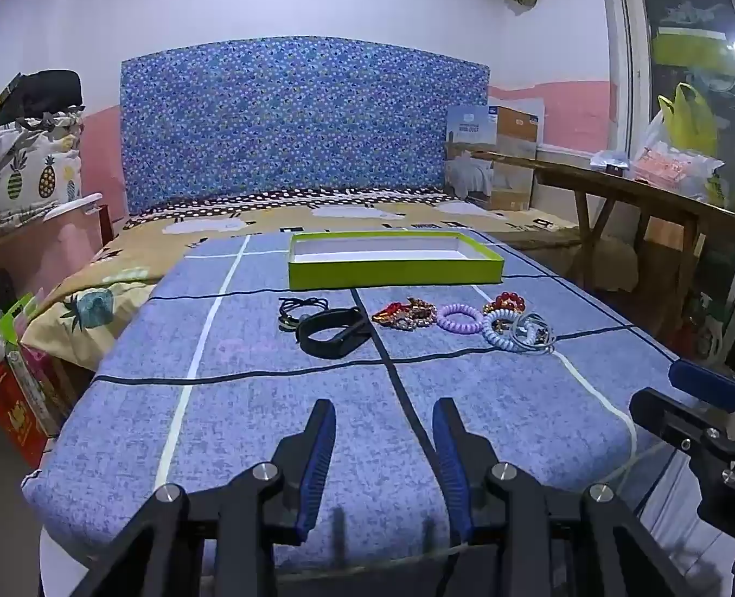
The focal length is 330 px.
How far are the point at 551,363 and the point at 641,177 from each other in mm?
698

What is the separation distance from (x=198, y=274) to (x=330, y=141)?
1311 mm

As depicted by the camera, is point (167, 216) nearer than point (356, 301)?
No

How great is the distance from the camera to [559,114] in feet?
4.294

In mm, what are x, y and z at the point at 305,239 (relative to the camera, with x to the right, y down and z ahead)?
(-96, -92, 509)

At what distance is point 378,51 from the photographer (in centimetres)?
137.5

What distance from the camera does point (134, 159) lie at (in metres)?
1.217

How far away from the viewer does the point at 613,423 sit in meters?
0.183

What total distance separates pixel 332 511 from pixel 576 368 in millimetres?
235

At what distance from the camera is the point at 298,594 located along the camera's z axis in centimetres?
12.0

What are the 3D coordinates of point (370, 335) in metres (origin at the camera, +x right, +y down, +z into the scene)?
(0.002, 0.033, 0.294)

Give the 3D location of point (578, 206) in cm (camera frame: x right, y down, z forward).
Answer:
(62.4, -28.8, 82.7)

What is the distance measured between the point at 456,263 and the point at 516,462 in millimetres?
280

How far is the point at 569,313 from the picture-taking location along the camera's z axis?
1.159 ft

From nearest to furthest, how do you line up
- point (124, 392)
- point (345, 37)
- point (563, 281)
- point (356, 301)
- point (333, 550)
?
point (333, 550), point (124, 392), point (356, 301), point (563, 281), point (345, 37)

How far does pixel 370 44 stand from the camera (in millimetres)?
1347

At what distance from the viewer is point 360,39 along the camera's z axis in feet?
4.362

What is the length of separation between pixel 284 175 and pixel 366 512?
5.259 ft

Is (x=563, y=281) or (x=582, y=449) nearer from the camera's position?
(x=582, y=449)

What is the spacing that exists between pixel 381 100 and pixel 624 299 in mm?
1463

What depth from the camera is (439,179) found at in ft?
5.800

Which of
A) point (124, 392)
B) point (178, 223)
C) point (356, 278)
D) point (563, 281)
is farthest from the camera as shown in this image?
point (178, 223)

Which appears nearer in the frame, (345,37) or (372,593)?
(372,593)
